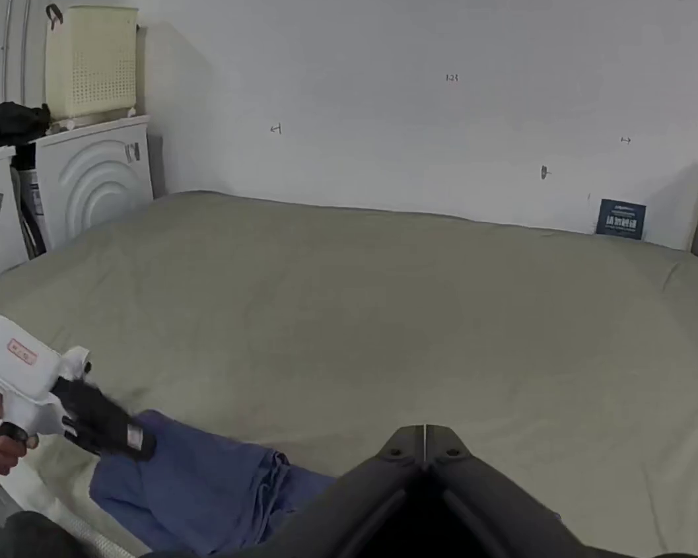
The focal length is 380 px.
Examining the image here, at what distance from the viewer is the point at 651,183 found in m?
0.96

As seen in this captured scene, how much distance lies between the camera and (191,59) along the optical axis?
133.3 centimetres

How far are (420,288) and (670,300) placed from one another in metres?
0.57

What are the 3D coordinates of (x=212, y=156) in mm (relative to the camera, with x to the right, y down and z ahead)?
(-591, -499, 1485)

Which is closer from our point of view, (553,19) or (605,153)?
(553,19)

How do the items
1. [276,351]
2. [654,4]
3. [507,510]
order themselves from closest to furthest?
[507,510], [276,351], [654,4]

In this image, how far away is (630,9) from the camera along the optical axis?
0.75 m

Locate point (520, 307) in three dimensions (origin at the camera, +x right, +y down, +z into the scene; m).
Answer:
(0.319, 0.056, 0.652)

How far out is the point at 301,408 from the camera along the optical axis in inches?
18.04

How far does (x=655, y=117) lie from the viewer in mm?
869

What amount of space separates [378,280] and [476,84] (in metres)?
0.77

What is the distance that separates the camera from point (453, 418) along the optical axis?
0.43m

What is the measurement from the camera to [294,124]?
131.1 centimetres

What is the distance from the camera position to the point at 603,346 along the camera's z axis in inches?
20.49

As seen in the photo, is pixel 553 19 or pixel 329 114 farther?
pixel 329 114

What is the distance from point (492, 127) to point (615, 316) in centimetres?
76.1

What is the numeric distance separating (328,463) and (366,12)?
1282 millimetres

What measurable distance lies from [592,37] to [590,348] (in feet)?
3.34

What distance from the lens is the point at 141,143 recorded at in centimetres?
139.4

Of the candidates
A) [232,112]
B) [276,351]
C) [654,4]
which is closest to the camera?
[276,351]

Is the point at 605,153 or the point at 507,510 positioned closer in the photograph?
the point at 507,510

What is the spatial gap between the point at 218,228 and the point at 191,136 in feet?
2.24

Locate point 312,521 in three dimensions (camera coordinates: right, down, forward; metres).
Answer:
(-0.010, 0.049, 0.067)
